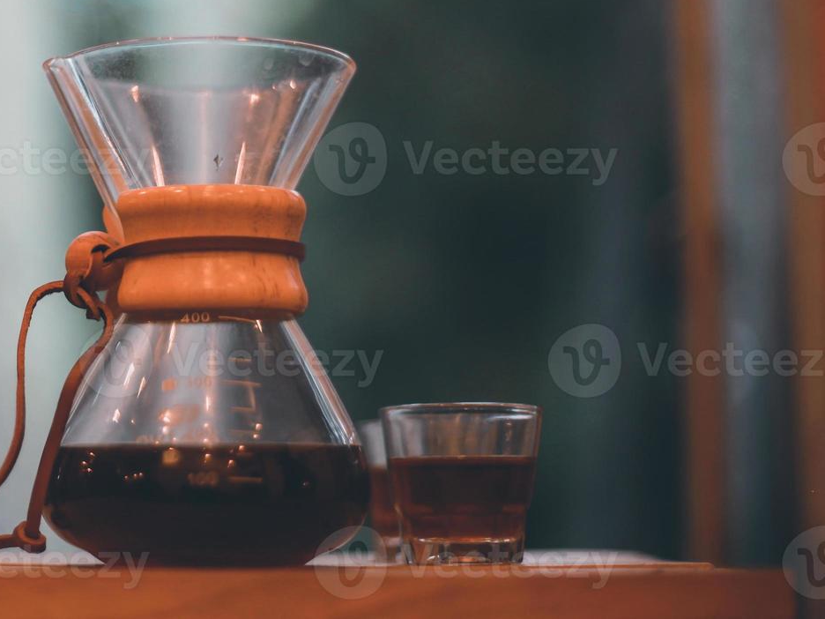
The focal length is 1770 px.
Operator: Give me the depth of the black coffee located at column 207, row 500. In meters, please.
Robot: 0.670 meters
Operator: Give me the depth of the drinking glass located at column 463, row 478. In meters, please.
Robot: 0.753 meters
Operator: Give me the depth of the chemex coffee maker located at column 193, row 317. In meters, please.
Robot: 0.714 meters
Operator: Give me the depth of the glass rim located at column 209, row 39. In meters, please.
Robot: 0.725 meters
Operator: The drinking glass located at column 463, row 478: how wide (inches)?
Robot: 2.7 inches
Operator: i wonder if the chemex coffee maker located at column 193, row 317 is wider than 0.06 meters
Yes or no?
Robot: yes
